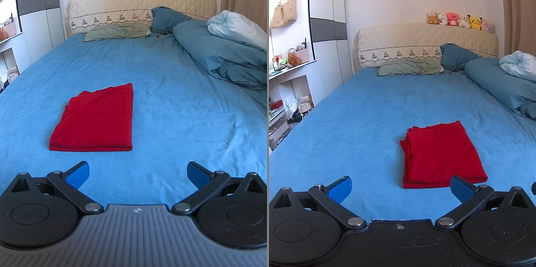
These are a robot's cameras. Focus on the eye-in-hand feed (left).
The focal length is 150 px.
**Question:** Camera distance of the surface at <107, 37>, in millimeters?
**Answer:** 1231

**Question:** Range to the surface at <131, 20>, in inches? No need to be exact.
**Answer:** 57

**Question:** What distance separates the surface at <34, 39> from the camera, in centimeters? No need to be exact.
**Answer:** 101

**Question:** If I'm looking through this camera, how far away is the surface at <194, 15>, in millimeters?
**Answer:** 1346

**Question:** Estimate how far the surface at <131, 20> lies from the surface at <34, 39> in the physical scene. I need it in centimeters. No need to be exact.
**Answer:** 112

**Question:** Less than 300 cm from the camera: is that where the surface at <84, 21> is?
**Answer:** yes

